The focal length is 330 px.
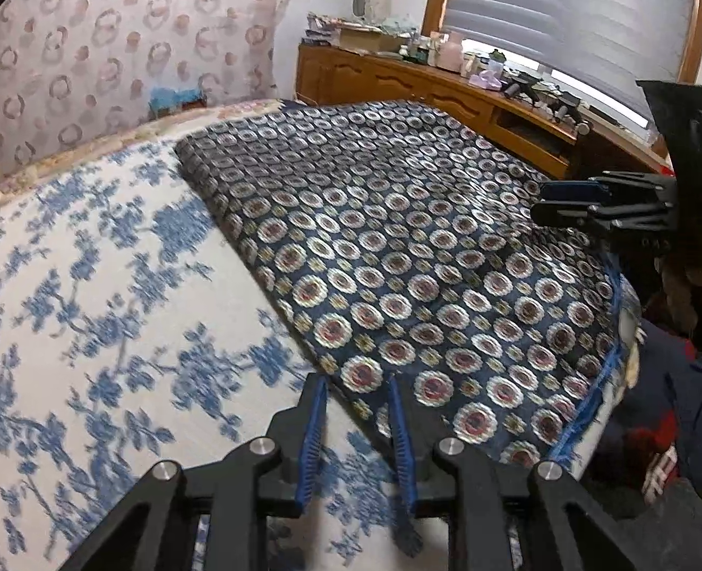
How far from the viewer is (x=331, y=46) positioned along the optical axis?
5.448 feet

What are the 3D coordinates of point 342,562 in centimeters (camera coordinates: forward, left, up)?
(9.1, 0.4, -10.5)

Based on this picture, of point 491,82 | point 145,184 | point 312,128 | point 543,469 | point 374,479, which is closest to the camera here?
point 543,469

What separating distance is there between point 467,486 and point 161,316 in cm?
16.3

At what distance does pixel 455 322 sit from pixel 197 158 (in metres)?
0.244

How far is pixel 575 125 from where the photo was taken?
41.77 inches

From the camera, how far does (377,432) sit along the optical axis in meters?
0.129

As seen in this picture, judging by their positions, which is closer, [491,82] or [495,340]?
[495,340]

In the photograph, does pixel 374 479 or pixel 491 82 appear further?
pixel 491 82

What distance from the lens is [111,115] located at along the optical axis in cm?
135.6

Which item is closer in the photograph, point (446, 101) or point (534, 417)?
point (534, 417)

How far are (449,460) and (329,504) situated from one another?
0.066 metres

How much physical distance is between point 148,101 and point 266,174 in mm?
1988

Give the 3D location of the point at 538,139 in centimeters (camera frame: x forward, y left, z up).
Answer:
(108.4, -76.0, 61.0)

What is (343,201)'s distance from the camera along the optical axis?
226 mm

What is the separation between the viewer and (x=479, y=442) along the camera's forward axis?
12.4cm

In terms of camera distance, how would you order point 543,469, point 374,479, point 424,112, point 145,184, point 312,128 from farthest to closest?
point 424,112 > point 312,128 > point 145,184 > point 374,479 > point 543,469

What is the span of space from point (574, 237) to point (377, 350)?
208mm

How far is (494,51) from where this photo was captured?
1217 mm

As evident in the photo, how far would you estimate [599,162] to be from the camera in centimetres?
59.0

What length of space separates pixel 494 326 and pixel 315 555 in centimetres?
14.4

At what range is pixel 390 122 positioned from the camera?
0.330 meters

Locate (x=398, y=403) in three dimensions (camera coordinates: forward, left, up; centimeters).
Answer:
(10.0, -1.5, -3.8)
